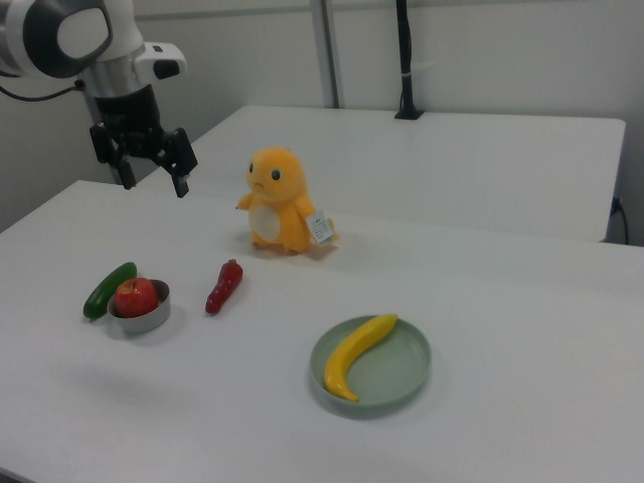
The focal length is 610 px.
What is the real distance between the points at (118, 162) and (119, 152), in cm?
2.6
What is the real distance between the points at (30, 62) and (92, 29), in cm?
7.5
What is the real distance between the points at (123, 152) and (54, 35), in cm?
23.8
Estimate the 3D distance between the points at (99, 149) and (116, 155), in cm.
3.3
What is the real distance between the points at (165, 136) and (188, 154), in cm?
4.1
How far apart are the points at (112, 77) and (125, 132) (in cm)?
7.8
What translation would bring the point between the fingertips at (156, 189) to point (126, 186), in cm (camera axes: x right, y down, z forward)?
-4.6, -0.5, 0.3
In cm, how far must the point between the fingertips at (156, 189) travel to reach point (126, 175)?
4.9
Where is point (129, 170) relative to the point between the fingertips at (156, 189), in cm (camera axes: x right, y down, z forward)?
-4.1, -2.9, 0.2
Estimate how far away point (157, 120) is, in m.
0.826
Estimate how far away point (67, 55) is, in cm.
65.5
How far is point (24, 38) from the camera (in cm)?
63.0
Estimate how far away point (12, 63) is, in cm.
66.0
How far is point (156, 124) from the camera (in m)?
0.824
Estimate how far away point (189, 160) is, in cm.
85.6
